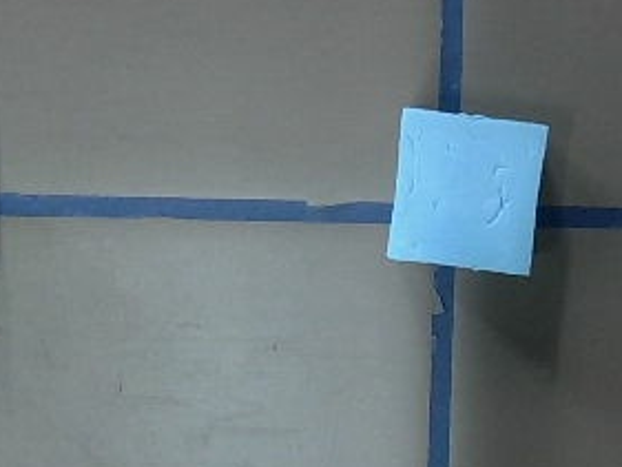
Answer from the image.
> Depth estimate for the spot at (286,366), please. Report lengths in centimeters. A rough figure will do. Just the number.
48
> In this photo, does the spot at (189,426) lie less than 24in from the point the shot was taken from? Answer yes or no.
yes
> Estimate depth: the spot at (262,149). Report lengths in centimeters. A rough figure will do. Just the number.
47
